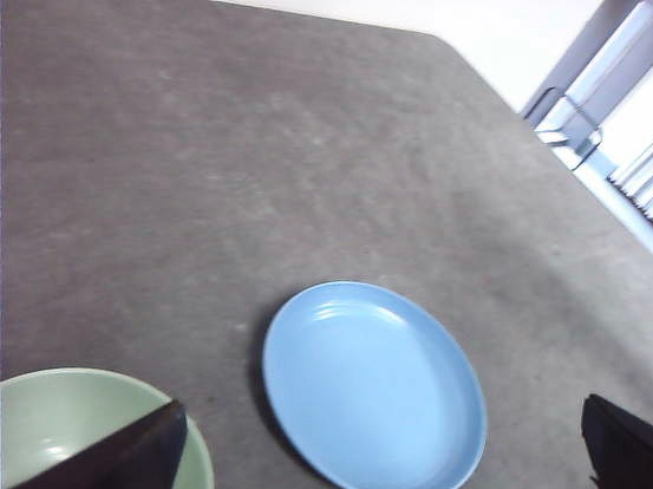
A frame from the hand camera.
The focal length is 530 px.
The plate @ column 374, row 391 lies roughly 335 millimetres from the fingertips.
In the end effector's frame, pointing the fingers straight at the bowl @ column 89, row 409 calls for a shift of 172 millimetres left and 105 millimetres down.
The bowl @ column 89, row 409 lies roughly 258 millimetres from the fingertips.
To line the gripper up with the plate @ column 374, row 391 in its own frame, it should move 11 millimetres left and 172 millimetres down.
